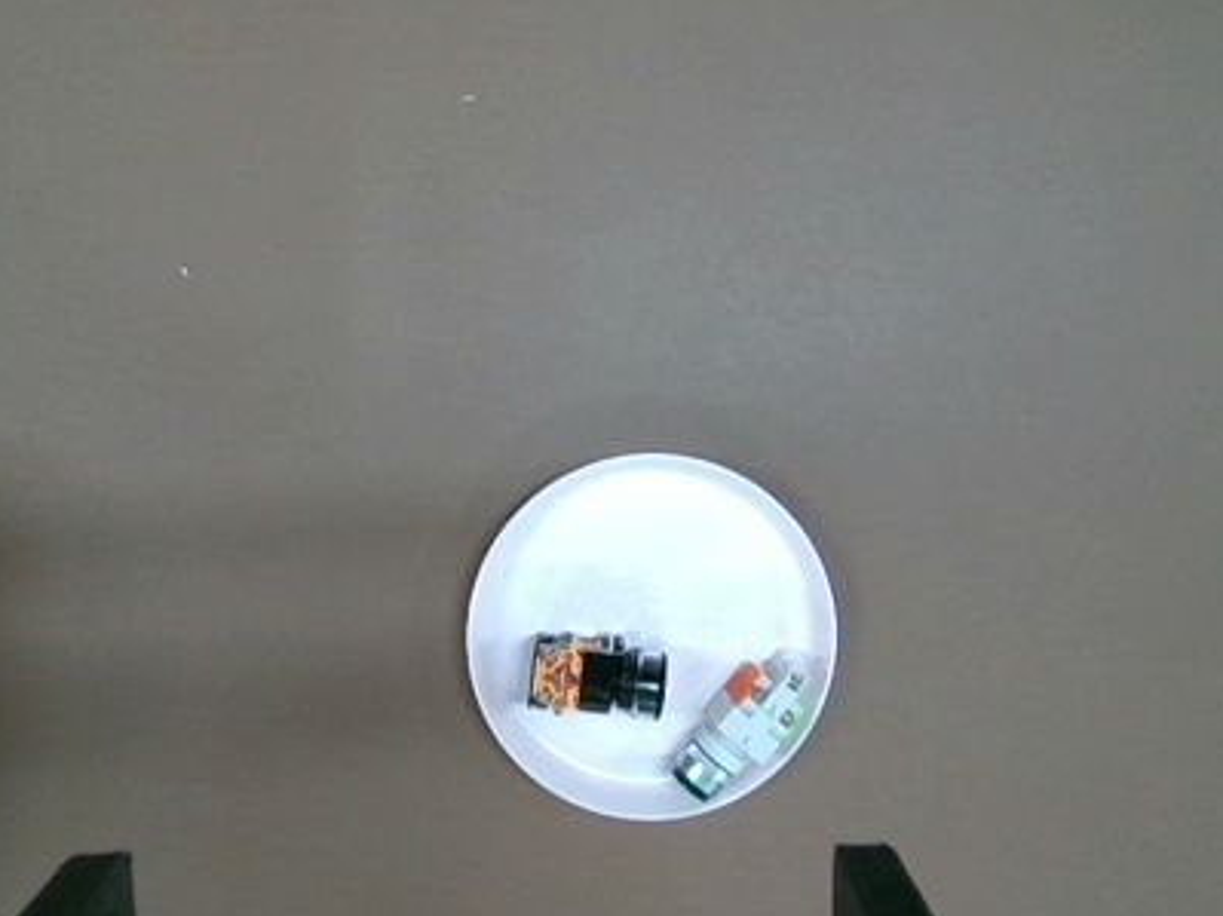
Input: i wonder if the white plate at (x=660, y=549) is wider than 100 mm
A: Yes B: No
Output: A: Yes
